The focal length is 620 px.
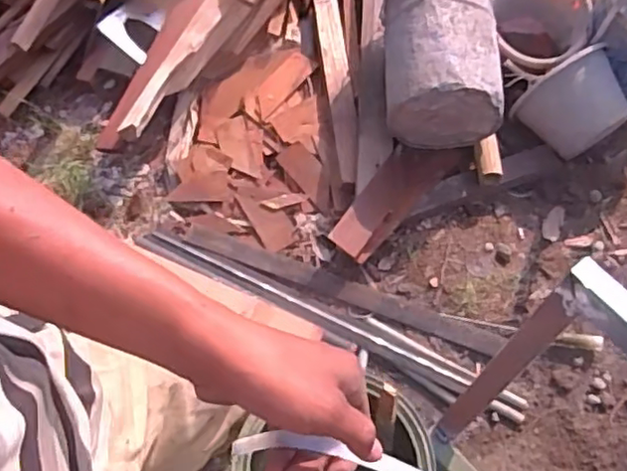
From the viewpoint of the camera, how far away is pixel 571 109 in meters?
1.48

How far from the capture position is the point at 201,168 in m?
1.55

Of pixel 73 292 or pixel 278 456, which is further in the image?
pixel 278 456

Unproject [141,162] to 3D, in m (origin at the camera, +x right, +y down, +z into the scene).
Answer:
(-0.434, -0.186, 1.617)

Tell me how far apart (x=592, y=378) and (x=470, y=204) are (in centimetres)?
48.8

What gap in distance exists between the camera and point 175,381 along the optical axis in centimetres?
67.2

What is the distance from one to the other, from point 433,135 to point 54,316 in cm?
123.2

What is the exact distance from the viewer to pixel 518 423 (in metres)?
1.30

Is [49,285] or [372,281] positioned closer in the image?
[49,285]

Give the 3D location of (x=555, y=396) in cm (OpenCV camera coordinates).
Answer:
(52.6, 35.0, 132.3)

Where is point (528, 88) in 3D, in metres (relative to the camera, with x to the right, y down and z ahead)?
(0.527, -0.360, 1.501)

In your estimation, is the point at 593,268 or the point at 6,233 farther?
the point at 593,268

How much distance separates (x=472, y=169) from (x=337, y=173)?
33.8 cm

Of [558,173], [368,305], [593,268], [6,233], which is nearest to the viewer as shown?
[6,233]

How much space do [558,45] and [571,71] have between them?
0.30 metres

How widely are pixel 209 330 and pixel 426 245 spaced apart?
3.884ft

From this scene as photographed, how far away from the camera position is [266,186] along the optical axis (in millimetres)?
1546

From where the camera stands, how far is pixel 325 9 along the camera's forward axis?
5.641 ft

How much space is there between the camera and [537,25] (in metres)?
1.70

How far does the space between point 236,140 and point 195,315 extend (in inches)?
49.43

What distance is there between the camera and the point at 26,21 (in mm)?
1633

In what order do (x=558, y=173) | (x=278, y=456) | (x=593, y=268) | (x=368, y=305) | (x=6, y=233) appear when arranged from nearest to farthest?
(x=6, y=233)
(x=278, y=456)
(x=593, y=268)
(x=368, y=305)
(x=558, y=173)

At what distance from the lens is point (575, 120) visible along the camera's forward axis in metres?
1.49
